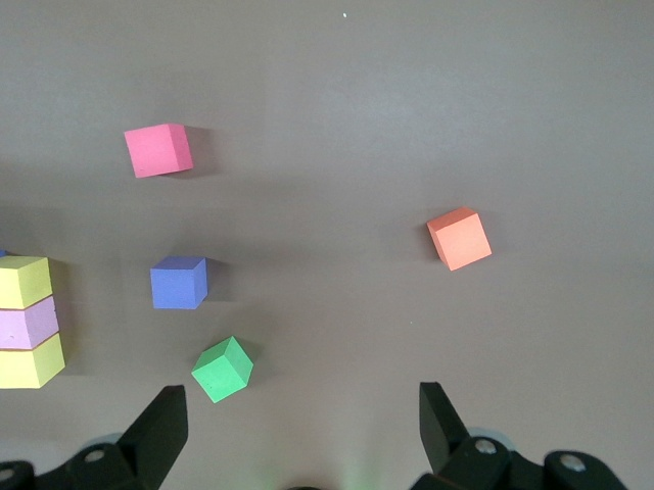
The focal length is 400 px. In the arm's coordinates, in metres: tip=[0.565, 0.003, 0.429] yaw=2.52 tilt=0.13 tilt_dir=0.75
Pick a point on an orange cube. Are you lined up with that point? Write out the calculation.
Orange cube: at (457, 230)
Going straight down, the gripper lands at: (326, 217)
Gap right in the image ≈ 0.176 m
Gap up in the image ≈ -0.009 m
Image right, in the arm's axes = (cos(yaw), sin(yaw)) = (cos(2.52), sin(2.52)) = (-0.813, 0.582)
Image up, in the arm's axes = (-sin(yaw), cos(yaw)) = (-0.582, -0.813)
Move = gap right × image right + gap up × image up = 0.176 × (-0.813, 0.582) + (-0.009) × (-0.582, -0.813) = (-0.138, 0.110) m
New position = tip + move = (0.565, 0.003) + (-0.138, 0.110) = (0.427, 0.113) m
Distance to move = √((-0.138)² + 0.110²) = 0.176 m
Lined up (within 0.02 m)? 0.176 ≥ 0.02, so no
